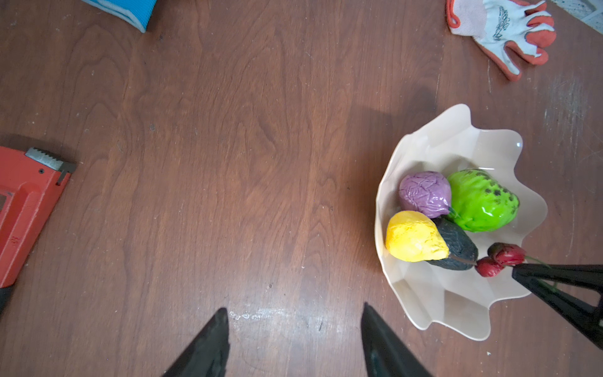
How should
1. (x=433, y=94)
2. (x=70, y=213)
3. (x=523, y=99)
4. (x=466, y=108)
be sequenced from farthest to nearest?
1. (x=523, y=99)
2. (x=433, y=94)
3. (x=466, y=108)
4. (x=70, y=213)

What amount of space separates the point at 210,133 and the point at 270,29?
0.15 metres

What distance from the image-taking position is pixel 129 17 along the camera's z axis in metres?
0.21

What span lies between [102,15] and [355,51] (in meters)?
0.29

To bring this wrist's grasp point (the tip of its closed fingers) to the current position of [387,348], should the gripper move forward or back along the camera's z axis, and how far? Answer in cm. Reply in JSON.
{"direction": "back", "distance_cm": 2.7}

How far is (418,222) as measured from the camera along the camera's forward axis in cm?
22.6

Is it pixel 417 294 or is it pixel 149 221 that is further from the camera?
pixel 417 294

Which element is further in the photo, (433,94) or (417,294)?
(433,94)

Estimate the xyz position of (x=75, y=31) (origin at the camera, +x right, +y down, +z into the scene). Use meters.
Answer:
(-0.225, -0.154, 0.214)

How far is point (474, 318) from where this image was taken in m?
0.26

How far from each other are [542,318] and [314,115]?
50.9cm

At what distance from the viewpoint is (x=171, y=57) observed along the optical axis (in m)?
0.24

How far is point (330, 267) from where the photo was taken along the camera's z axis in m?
0.27

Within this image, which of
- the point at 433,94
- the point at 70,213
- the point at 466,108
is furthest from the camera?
the point at 433,94

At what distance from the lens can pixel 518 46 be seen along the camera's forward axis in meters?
0.36

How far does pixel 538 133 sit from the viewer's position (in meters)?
0.38

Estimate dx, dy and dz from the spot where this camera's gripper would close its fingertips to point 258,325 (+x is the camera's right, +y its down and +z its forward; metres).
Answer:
(-0.046, 0.095, 0.153)

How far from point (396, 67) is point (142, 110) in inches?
13.31

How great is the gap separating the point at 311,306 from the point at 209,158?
0.684ft

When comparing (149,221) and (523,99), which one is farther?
(523,99)

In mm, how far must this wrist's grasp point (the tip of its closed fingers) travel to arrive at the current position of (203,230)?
178

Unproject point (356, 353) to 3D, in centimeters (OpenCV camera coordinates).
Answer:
(7.8, 19.7, 27.7)

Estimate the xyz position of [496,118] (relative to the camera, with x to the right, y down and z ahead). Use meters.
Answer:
(0.336, -0.118, 0.356)

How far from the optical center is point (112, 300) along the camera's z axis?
8.44 inches

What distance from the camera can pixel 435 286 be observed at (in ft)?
0.91

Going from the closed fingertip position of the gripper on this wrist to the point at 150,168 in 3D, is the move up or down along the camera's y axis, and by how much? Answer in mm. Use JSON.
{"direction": "up", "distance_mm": 75}

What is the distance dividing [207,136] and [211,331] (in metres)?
0.21
